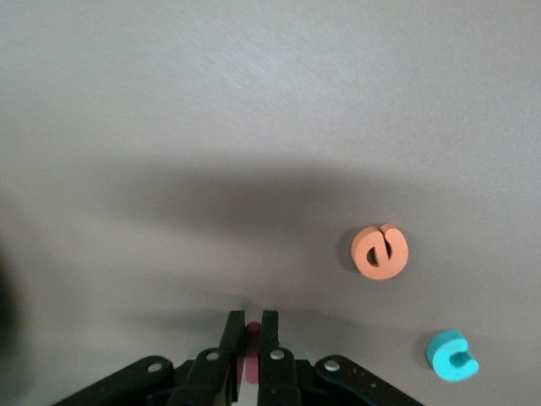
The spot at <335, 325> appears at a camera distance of 169 millimetres.
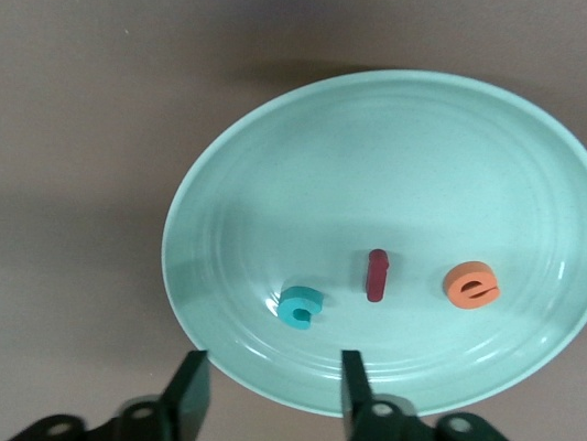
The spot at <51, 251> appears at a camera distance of 227 millimetres.
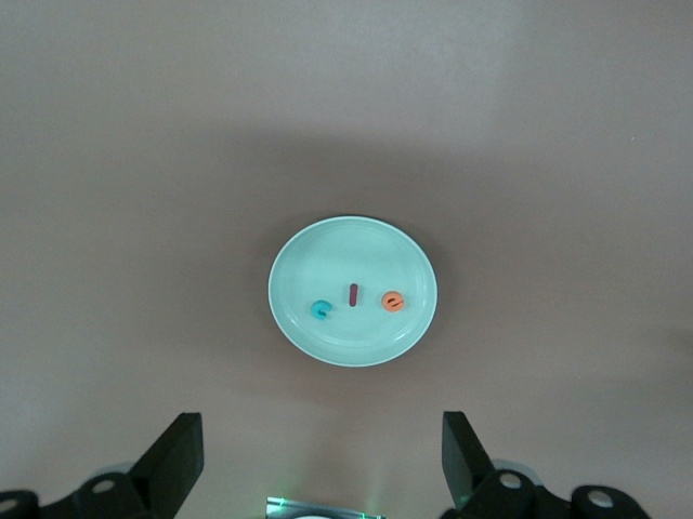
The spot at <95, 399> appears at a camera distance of 608 millimetres.
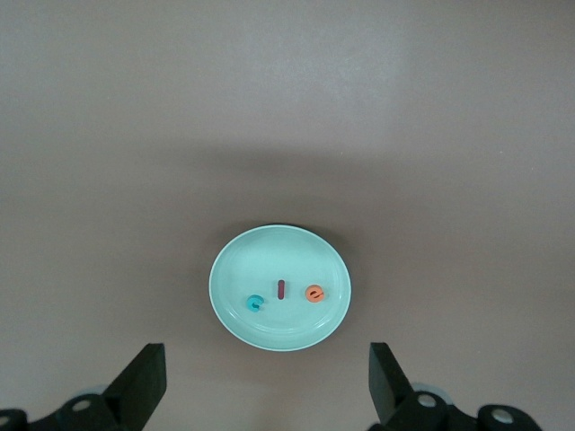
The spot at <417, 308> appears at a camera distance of 511 millimetres.
